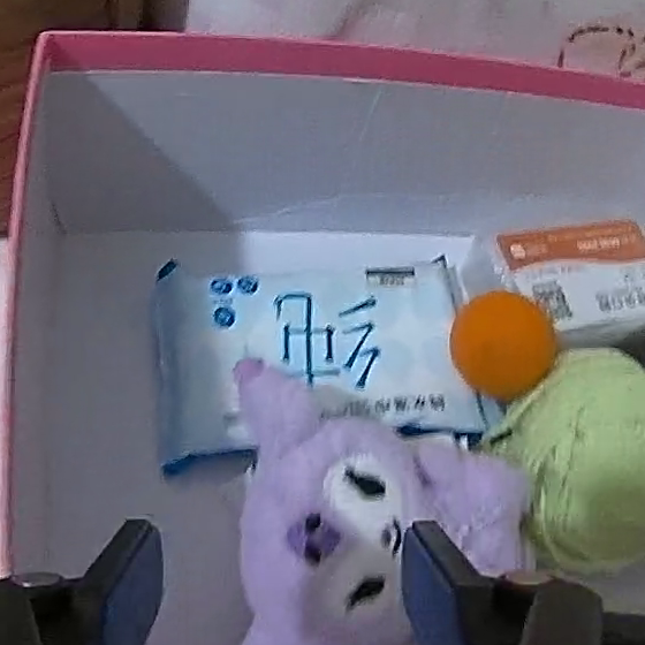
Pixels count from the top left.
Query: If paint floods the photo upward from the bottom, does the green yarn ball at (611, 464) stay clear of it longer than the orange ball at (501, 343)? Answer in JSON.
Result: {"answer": "no"}
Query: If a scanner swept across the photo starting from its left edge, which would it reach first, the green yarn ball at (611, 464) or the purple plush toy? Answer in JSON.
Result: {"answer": "the purple plush toy"}
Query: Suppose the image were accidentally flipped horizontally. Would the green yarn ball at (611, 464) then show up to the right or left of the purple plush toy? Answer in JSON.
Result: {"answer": "left"}
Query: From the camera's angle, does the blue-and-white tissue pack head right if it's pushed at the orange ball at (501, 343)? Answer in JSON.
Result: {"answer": "yes"}
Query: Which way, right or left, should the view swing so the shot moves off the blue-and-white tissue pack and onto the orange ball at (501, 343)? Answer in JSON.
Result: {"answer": "right"}
